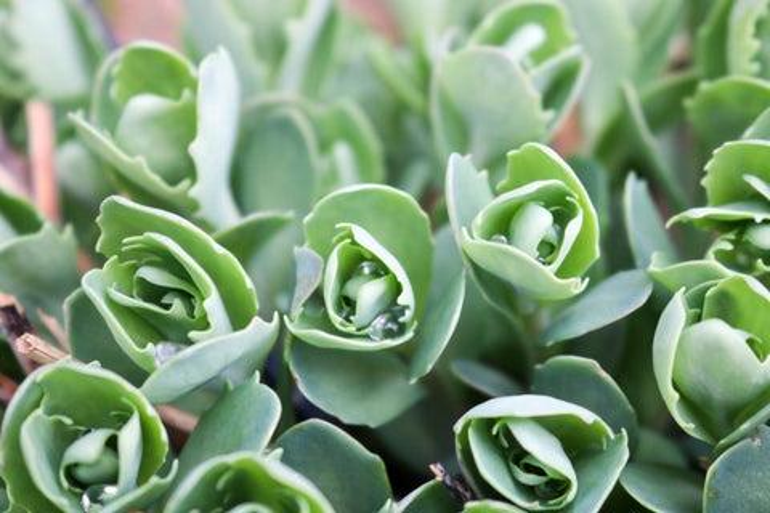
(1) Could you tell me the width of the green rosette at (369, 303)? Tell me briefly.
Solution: About 2.8 cm across.
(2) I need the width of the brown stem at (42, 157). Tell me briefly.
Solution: Somewhere near 0.5 cm.
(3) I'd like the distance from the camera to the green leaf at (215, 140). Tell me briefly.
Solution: It's 29.7 cm away.
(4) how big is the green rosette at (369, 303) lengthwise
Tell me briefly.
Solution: 4.0 cm, roughly.
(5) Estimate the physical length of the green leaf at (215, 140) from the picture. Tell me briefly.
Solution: 3.1 cm end to end.
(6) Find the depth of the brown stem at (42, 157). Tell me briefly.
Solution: 35.2 cm from the camera.
